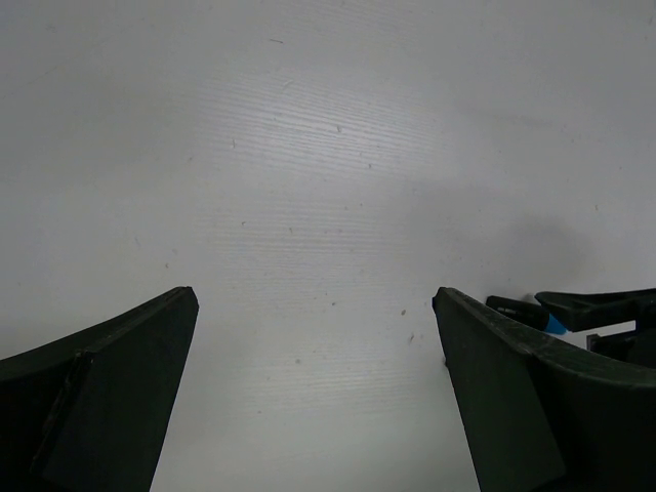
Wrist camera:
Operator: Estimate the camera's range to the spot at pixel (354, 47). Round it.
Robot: 33 cm or so.
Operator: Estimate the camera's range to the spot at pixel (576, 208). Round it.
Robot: 44 cm or so.
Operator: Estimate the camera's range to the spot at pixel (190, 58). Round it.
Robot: 29 cm or so.
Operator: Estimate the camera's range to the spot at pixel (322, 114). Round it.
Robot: 33 cm or so.
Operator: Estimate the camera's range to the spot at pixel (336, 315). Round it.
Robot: 35 cm or so.
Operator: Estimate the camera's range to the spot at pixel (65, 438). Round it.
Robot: 8 cm or so.
